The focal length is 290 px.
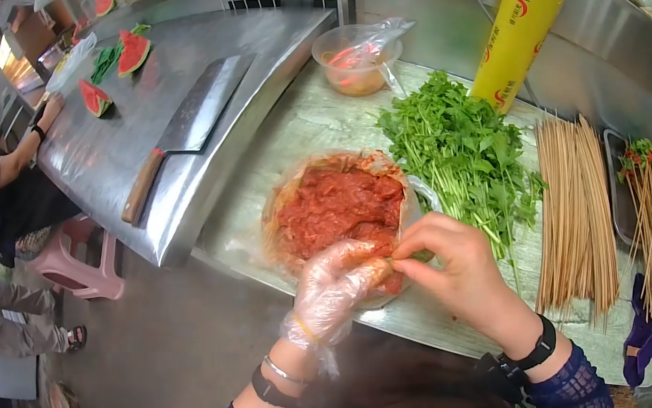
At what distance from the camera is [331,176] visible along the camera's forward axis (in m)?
0.41

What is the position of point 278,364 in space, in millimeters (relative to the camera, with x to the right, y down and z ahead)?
(-55, 161, 262)

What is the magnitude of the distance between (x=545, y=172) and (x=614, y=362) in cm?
40.0

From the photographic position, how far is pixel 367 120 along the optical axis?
20.44 inches

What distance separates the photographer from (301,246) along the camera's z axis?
0.38m

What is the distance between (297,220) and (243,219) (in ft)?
0.43

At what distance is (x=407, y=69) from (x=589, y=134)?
1.425ft

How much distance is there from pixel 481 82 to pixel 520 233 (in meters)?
0.29

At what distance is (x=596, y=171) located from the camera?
38.2 centimetres

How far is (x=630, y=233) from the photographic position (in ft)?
1.14

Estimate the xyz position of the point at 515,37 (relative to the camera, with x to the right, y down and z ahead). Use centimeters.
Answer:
(27.7, -27.3, 32.2)

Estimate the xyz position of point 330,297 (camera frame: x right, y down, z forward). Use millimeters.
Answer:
(3, 90, 269)

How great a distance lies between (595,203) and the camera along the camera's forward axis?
36.0 centimetres

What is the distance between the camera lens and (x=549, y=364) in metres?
0.19

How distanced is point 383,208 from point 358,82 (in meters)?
0.28

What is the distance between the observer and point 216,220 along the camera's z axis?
0.48 meters

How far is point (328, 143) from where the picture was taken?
508 mm

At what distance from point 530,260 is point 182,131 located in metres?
0.59
